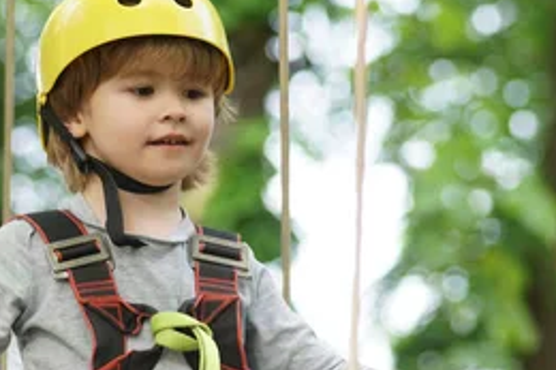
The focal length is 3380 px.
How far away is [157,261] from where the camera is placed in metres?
3.99

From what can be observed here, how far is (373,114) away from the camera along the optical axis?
13504 mm

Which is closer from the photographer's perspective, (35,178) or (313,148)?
(313,148)

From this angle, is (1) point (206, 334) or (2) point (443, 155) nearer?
(1) point (206, 334)

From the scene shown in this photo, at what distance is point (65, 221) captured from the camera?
399 centimetres

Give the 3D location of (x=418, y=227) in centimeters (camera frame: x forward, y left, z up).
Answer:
(1200, -50, -15)

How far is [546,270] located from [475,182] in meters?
2.85

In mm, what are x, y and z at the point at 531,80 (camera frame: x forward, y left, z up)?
(15102, -1127, 467)

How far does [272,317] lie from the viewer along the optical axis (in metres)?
4.15

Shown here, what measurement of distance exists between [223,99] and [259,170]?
6795 mm

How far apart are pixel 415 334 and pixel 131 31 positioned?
30.7 feet

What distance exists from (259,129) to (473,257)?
58.6 inches

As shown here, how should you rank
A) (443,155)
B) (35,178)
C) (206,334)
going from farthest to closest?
(35,178) → (443,155) → (206,334)

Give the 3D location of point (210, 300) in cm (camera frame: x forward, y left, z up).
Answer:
(394, 8, -13)

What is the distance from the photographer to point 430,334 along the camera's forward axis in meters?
13.1

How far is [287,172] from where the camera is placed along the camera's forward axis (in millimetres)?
4369

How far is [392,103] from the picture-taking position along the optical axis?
12.6m

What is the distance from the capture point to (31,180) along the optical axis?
16170 mm

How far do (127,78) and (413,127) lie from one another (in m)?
8.24

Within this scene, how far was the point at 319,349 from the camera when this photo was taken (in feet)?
13.6

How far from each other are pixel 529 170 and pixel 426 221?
64 centimetres

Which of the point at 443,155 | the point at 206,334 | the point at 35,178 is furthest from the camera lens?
the point at 35,178
